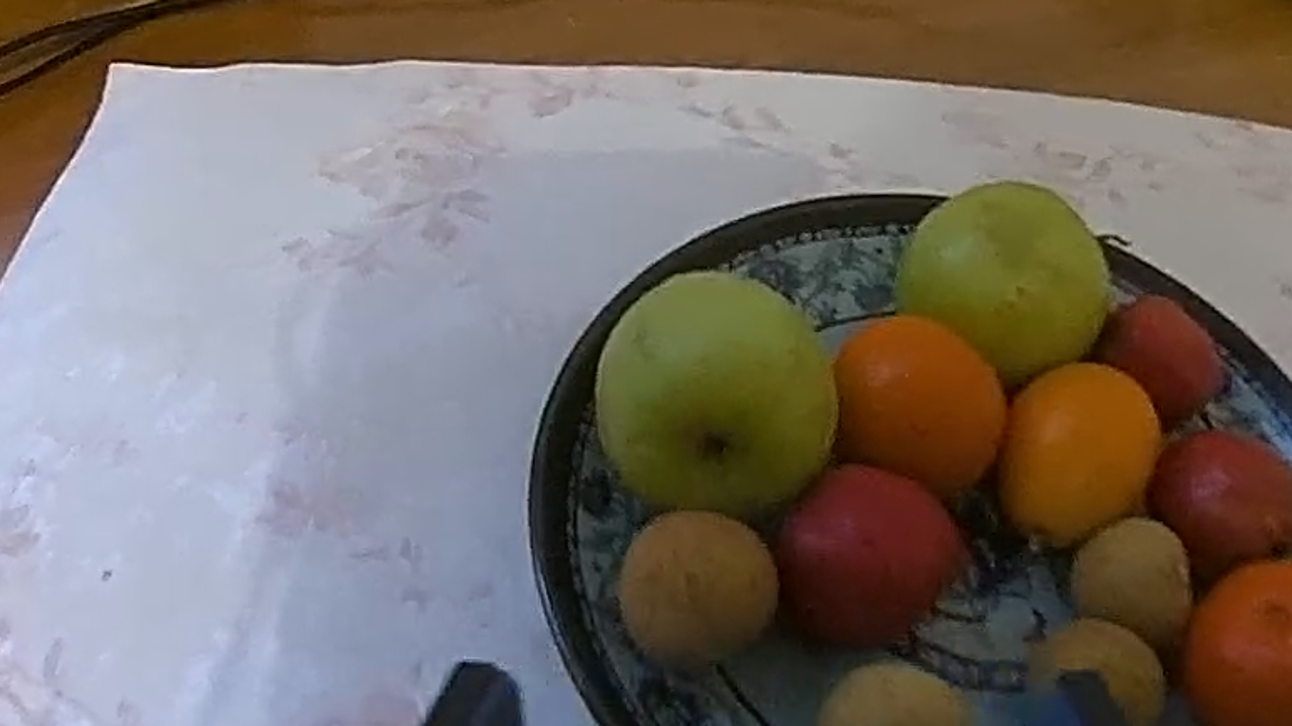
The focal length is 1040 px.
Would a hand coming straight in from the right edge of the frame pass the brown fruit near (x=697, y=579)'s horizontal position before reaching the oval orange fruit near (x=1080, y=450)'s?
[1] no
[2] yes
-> 1
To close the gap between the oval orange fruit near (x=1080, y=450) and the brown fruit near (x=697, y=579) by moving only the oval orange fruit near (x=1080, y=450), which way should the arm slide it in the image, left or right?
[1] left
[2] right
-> 1
